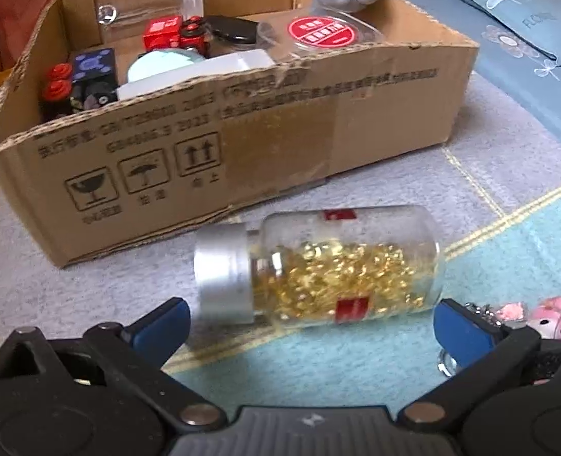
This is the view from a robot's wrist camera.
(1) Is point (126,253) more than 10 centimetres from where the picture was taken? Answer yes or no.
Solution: yes
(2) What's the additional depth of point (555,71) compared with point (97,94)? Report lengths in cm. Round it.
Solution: 41
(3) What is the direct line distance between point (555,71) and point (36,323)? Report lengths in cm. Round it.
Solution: 91
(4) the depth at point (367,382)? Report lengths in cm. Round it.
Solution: 14
